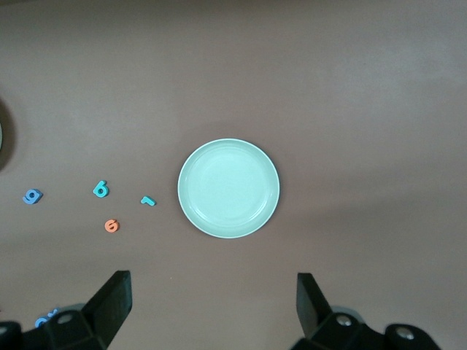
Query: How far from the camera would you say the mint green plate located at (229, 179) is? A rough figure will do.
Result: approximately 57 centimetres
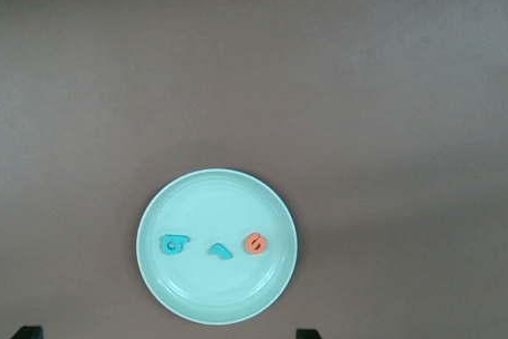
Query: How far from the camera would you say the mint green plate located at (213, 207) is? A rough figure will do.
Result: approximately 55 centimetres
